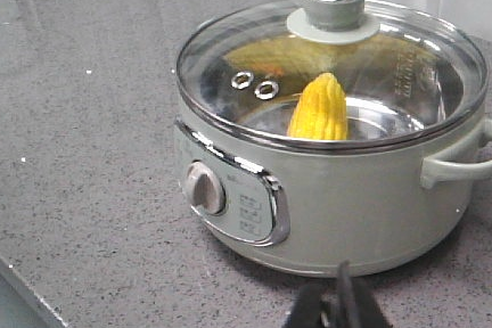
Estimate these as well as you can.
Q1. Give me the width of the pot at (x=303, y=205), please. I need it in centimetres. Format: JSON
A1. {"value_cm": 23.8}

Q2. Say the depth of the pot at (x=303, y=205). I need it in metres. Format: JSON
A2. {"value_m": 0.366}

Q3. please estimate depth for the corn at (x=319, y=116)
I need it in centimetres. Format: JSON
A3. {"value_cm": 45.2}

